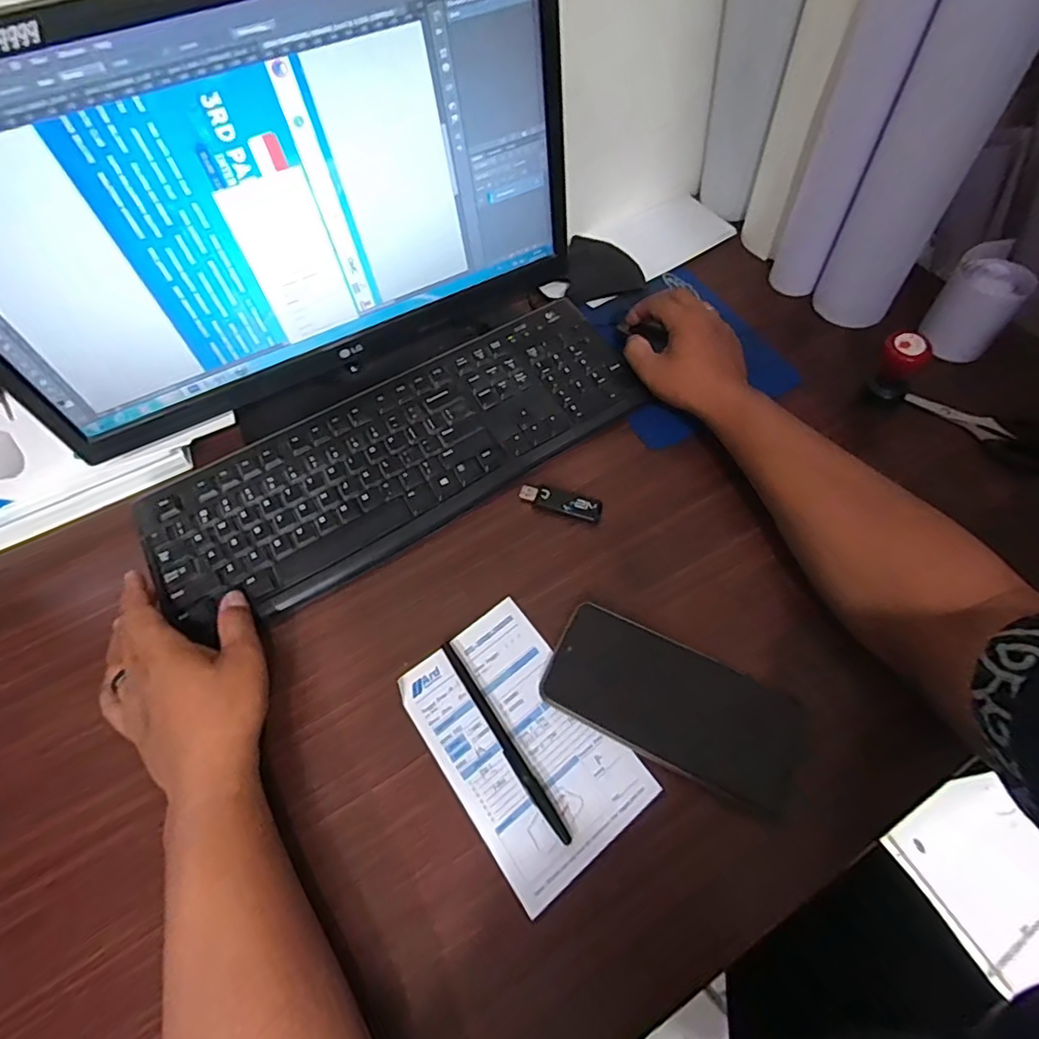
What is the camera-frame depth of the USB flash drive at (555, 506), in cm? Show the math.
Edges: (518, 493), (602, 514)
Real size parallel to the image plane ~ 7.3 cm
Apparent size = sqrt((602 - 518)**2 + (514 - 493)**2) = 87 px
Focal length ~ 580 px
Distance from the camera = focal length * real size / apparent size = 580 * 7.3 / 87 = 48.7 cm
